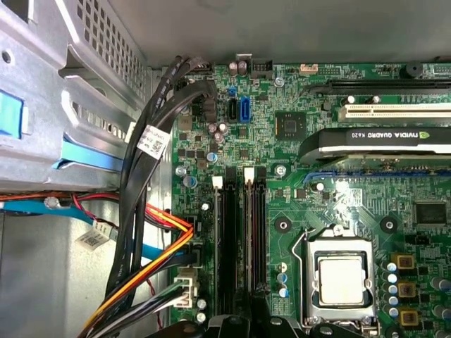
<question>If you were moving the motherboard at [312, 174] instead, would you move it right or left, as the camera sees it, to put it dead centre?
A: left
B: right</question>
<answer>A</answer>
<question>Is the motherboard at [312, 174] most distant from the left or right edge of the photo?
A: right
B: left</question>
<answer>B</answer>
